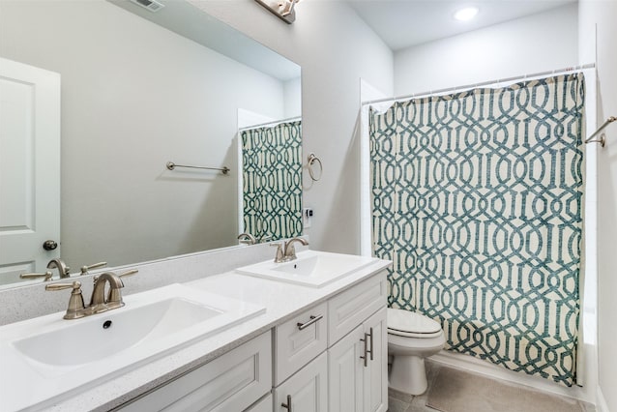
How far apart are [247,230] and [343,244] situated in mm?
964

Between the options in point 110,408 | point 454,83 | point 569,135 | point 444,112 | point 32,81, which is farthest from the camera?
point 454,83

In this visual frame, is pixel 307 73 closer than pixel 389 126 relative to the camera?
Yes

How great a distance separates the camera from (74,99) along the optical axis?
969 mm

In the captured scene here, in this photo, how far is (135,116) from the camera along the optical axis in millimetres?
1123

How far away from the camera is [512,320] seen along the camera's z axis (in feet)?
6.48

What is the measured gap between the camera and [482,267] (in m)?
2.06

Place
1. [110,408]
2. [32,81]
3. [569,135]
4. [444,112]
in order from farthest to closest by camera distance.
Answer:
[444,112], [569,135], [32,81], [110,408]

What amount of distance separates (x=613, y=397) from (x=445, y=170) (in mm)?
1396

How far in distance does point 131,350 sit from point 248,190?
996 mm

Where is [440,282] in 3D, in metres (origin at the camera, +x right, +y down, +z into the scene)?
(0.92, 0.53, 2.20)

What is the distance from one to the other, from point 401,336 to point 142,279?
4.77ft

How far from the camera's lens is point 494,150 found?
6.55 ft

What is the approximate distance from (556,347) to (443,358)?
676mm

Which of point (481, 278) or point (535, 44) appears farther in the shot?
point (535, 44)

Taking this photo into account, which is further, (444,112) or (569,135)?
(444,112)

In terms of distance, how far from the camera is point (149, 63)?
1156mm

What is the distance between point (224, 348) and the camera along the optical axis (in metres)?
0.72

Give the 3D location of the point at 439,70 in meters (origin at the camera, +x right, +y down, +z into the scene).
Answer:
(1.19, -1.24, 2.89)

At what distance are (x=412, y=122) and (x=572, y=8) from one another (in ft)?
4.98

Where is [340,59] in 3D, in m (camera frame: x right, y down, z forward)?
(0.23, -1.04, 2.26)

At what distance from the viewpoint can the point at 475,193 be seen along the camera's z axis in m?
2.06

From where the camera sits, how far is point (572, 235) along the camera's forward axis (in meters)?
1.80
